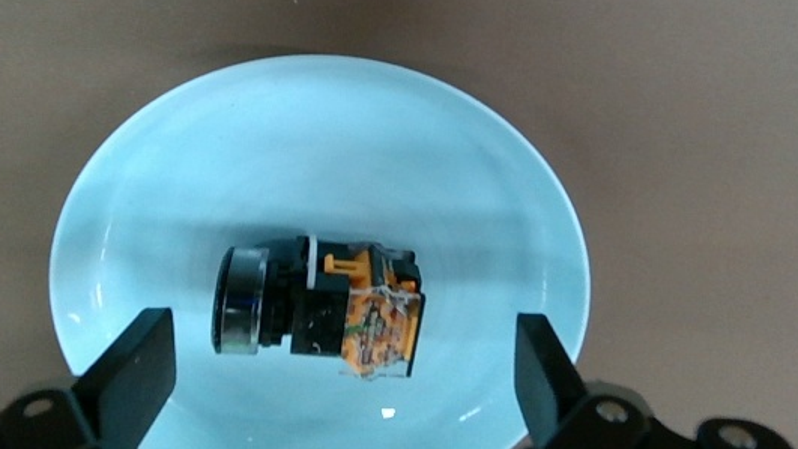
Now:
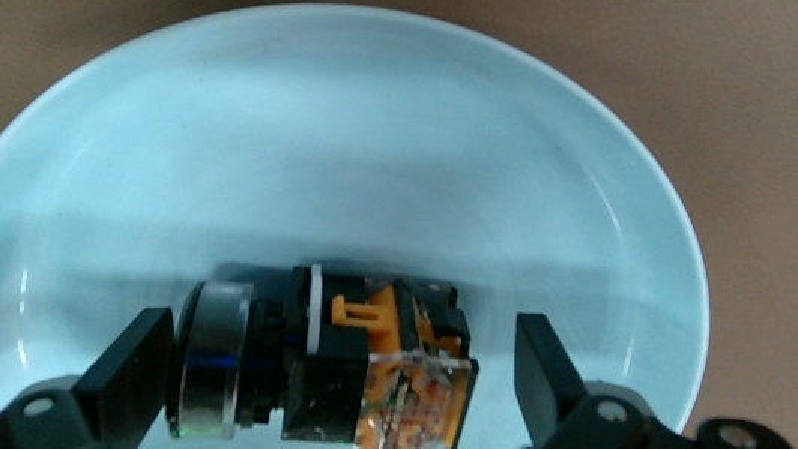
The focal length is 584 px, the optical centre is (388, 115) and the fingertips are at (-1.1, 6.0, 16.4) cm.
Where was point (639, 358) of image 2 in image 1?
[549, 292]
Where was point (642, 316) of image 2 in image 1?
[547, 263]
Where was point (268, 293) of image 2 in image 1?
[279, 255]
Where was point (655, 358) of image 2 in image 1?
[559, 292]
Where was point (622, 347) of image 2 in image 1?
[538, 284]
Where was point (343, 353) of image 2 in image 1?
[331, 288]
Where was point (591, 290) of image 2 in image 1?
[510, 248]
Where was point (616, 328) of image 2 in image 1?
[531, 274]
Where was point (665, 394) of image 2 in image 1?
[567, 317]
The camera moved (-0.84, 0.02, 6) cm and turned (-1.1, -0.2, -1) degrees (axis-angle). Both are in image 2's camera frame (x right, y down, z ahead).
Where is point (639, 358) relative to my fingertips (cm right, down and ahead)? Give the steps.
In image 1: (549, 292)
Lens distortion: small
Corrected for the turn = (549, 292) rotated by (1.1, 0.2, 1) degrees = (547, 283)
Shift in x = 547 - 639 = -92 px
Pixels from centre = 547 - 388 = 159 px
Depth = (focal length * move right - pixels from centre * move ahead) / shift = (584 * (-0.84) - 159 * 6) / (-92) = (-490.56 - 954) / (-92) = -1444.56 / (-92) = 15.7 cm
Right of the camera = (x - centre x) * depth / focal length = (639 - 388) * 15.7 / 584 = 6.7 cm
Down from the camera = (y - centre y) * depth / focal length = (358 - 115) * 15.7 / 584 = 6.5 cm
From the fingertips = (right, down, depth) - fingertips = (6.7, 6.5, 15.7) - (-1.1, 6.0, 16.4) = (7.8, 0.5, -0.7) cm
If I closed now, would that point be between the fingertips? no
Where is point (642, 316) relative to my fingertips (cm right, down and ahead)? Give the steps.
In image 1: (547, 263)
Lens distortion: small
Corrected for the turn = (547, 263) rotated by (1.1, 0.2, 1) degrees = (546, 254)
Shift in x = 546 - 642 = -96 px
Pixels from centre = 546 - 388 = 158 px
Depth = (focal length * move right - pixels from centre * move ahead) / shift = (584 * (-0.84) - 158 * 6) / (-96) = (-490.56 - 948) / (-96) = -1438.56 / (-96) = 15.0 cm
Right of the camera = (x - centre x) * depth / focal length = (642 - 388) * 15.0 / 584 = 6.5 cm
Down from the camera = (y - centre y) * depth / focal length = (316 - 115) * 15.0 / 584 = 5.2 cm
From the fingertips = (right, down, depth) - fingertips = (6.5, 5.2, 15.0) - (-1.1, 6.0, 16.4) = (7.6, -0.8, -1.4) cm
If I closed now, would that point be between the fingertips? no
